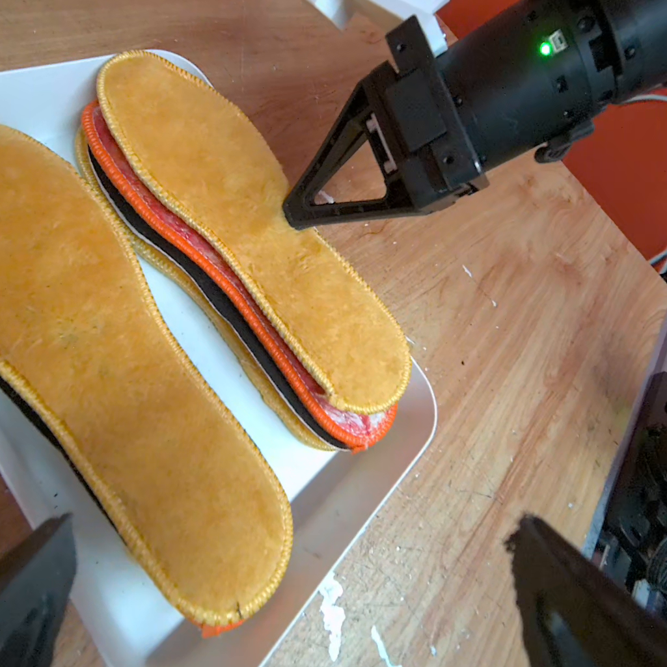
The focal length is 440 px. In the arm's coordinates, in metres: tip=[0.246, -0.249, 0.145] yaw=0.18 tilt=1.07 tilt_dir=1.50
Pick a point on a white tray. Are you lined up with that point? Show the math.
White tray: pixel (157, 653)
Where the gripper would land if lowered vertically: (187, 551)
Error right in the image ≈ 0.000 m
Error up in the image ≈ -0.032 m
Image right, in the arm's axes = (cos(yaw), sin(yaw)) = (cos(0.18), sin(0.18)) = (0.984, 0.179)
Image up, in the arm's axes = (-sin(yaw), cos(yaw)) = (-0.179, 0.984)
Move = error right × image right + error up × image up = 0.000 × (0.984, 0.179) + (-0.032) × (-0.179, 0.984) = (0.006, -0.031) m
New position = tip + move = (0.246, -0.249) + (0.006, -0.031) = (0.252, -0.280) m
Distance to move = √(0.006² + (-0.031)²) = 0.032 m
Lined up (within 0.02 m)? 0.032 ≥ 0.02, so no
